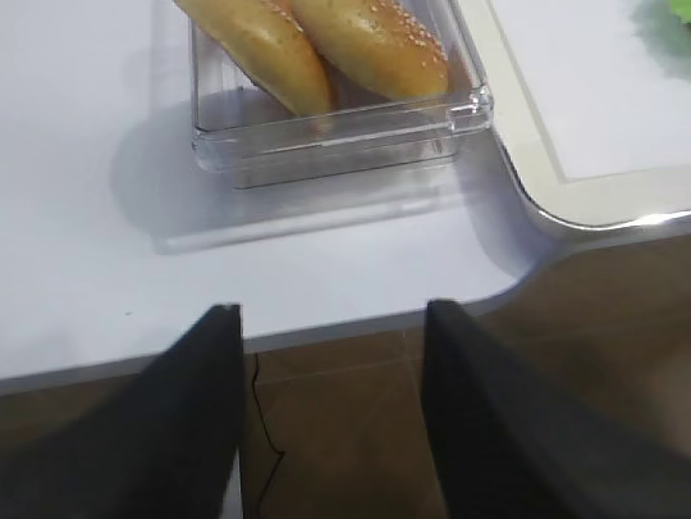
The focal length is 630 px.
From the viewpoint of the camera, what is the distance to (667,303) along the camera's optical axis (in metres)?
1.187

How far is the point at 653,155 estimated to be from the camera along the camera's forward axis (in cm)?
33.0

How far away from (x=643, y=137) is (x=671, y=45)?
82mm

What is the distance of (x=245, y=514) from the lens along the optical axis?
0.992m

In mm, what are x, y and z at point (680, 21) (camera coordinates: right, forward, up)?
(203, 384, 145)

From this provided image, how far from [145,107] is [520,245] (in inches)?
8.89

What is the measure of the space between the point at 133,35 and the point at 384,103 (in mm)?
196

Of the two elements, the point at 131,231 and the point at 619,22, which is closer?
the point at 131,231

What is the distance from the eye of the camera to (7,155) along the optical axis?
13.44 inches

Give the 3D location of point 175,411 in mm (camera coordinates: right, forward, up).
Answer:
(-21, 78, -19)

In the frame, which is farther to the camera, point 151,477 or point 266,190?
point 266,190

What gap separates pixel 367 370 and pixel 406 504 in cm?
22.2

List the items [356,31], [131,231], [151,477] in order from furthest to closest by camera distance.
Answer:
[131,231] → [356,31] → [151,477]

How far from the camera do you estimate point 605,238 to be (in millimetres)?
292

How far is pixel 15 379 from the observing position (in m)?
0.276

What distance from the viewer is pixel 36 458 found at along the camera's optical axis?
6.7cm

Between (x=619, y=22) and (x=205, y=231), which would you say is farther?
(x=619, y=22)

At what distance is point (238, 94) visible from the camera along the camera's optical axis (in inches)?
14.05

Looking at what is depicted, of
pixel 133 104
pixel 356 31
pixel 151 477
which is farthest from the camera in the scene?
pixel 133 104

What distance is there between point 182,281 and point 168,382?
221 millimetres

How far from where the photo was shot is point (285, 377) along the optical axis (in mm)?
1115

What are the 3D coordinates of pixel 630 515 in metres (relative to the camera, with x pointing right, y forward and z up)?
(0.023, 0.054, -0.021)

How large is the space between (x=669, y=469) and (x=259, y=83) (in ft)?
0.866
